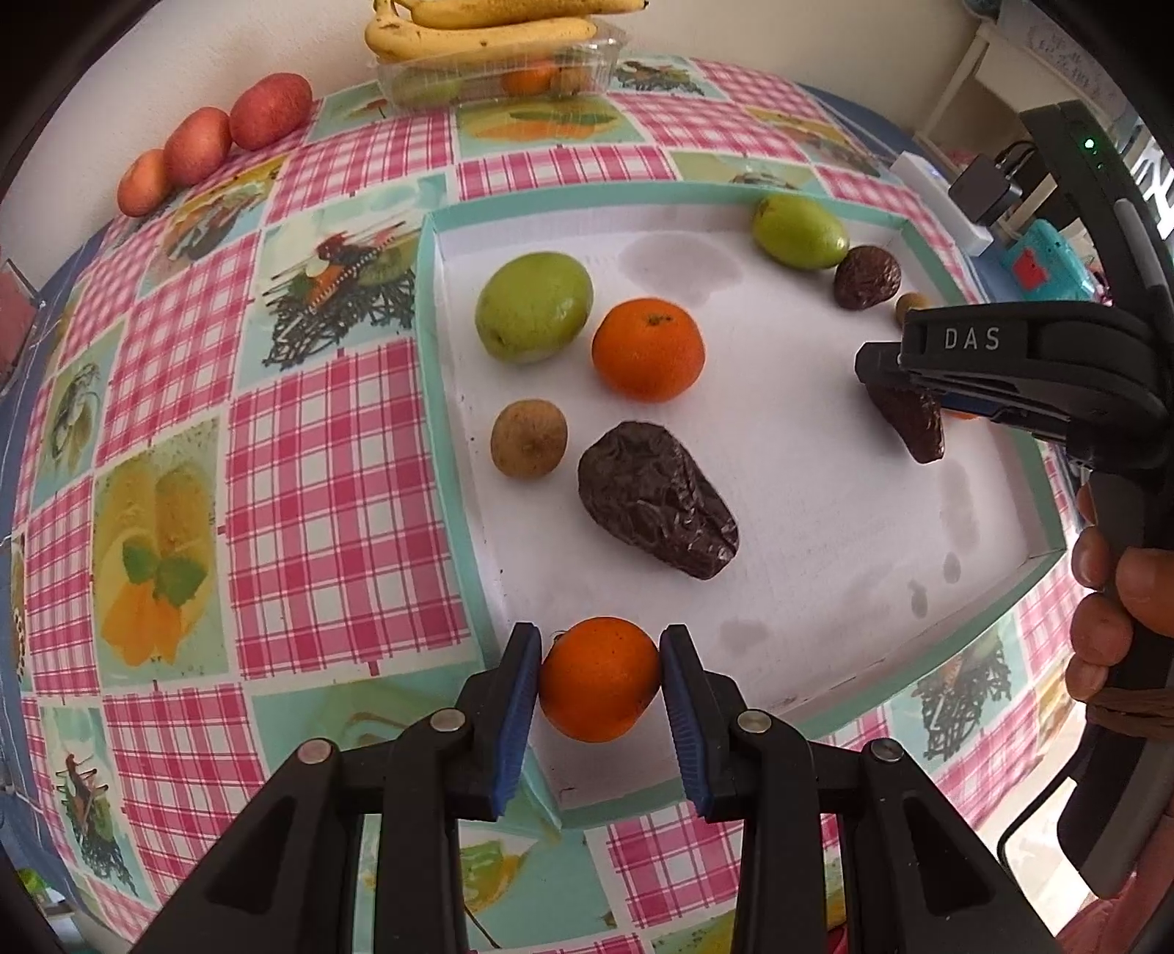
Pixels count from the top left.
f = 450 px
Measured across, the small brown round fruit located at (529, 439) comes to 0.024 metres.
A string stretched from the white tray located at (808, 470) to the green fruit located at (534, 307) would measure 0.120 metres.
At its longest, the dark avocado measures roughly 0.055 metres.
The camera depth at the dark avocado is 0.126 metres.
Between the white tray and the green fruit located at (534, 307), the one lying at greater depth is the white tray.
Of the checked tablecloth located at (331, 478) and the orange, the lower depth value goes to the orange.
